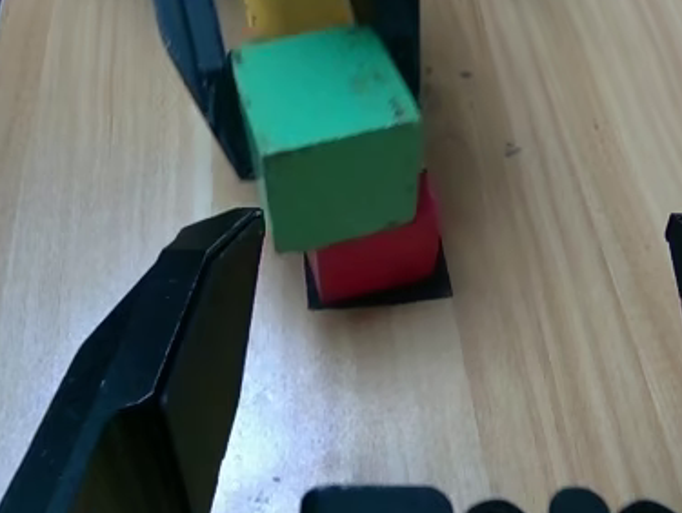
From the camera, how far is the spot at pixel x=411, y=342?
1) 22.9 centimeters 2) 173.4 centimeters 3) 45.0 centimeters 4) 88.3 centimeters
1) 22.9 centimeters
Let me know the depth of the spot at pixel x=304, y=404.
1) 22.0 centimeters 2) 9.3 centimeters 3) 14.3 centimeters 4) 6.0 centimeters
1) 22.0 centimeters
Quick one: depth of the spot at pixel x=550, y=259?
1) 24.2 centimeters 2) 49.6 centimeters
1) 24.2 centimeters
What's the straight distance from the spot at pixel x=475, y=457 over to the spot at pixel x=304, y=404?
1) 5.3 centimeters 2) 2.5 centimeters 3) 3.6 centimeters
1) 5.3 centimeters
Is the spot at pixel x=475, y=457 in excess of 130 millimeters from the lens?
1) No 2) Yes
2) Yes
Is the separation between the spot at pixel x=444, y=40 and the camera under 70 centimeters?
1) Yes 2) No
1) Yes
